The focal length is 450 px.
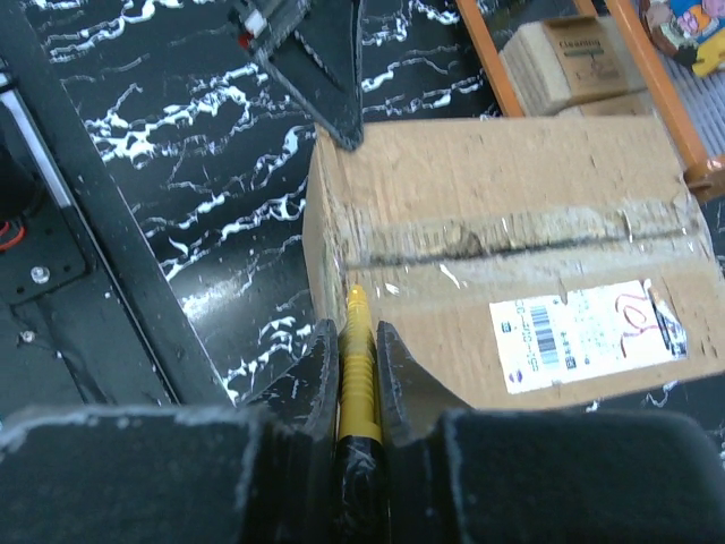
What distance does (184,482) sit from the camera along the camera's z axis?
0.031m

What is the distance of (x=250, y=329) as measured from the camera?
0.417 meters

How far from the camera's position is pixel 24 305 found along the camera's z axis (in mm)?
383

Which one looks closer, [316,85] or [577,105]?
[316,85]

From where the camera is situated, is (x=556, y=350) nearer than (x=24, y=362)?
Yes

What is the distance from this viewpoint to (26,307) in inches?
15.08

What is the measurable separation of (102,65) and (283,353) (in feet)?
1.169

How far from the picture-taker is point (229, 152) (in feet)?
1.504

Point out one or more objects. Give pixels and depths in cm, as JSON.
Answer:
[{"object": "yellow-tipped cutter", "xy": [357, 346], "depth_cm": 12.7}, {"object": "white label", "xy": [583, 329], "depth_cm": 26.6}, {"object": "box", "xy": [511, 181], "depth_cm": 28.4}]

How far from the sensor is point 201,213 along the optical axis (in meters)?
0.436

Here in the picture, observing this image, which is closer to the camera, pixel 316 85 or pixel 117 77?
pixel 316 85

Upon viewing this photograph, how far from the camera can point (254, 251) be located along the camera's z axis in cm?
43.6

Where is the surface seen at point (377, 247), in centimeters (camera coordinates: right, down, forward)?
(0.6, -1.7, 25.6)

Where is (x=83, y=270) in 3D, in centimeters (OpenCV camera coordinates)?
(-25.5, -0.6, 39.5)

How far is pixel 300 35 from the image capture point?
23.0 cm

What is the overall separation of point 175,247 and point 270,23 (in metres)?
0.265

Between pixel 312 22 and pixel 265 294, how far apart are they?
0.843 feet

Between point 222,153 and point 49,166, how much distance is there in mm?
165
